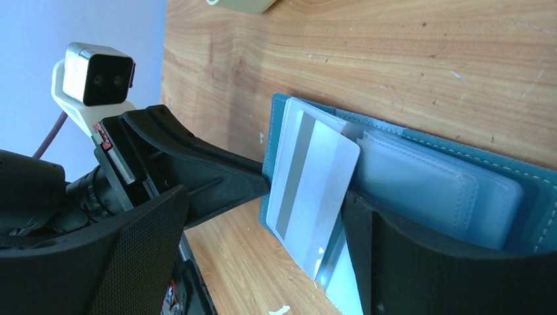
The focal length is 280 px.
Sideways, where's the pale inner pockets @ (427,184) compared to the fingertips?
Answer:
0.063 meters right.
